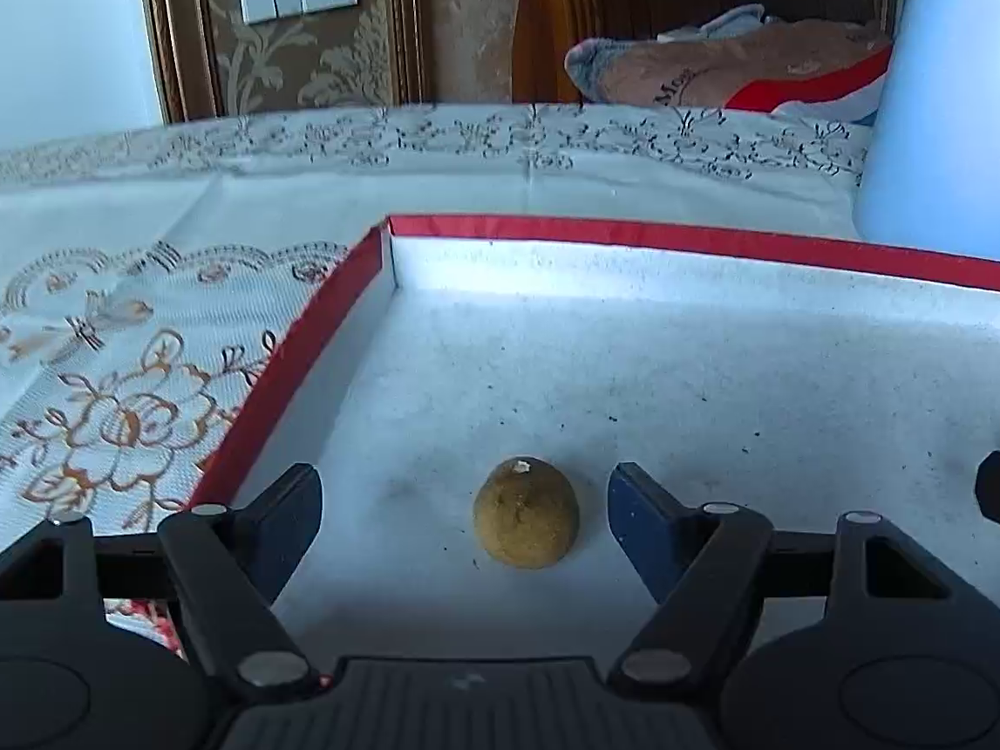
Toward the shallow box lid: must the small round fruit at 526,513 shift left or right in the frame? left
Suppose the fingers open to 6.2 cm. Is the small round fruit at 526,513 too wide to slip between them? no
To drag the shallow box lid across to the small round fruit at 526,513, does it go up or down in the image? down
